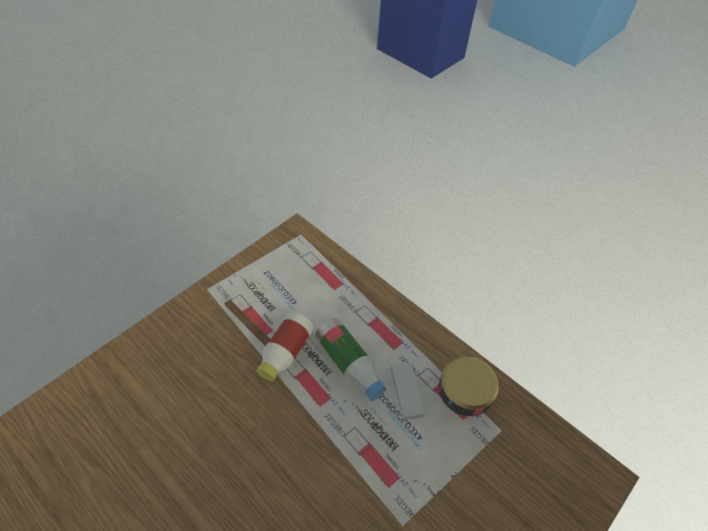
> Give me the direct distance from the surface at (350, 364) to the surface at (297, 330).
9.8 centimetres
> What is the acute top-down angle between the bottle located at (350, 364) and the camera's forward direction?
38°
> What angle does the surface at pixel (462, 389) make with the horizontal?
0°
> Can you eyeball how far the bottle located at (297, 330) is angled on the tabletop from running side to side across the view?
64°
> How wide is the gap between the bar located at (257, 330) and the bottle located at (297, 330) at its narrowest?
0.9 centimetres
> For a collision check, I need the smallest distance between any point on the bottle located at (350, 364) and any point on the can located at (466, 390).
8.2 centimetres
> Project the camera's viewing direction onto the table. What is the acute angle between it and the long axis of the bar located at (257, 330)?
48°
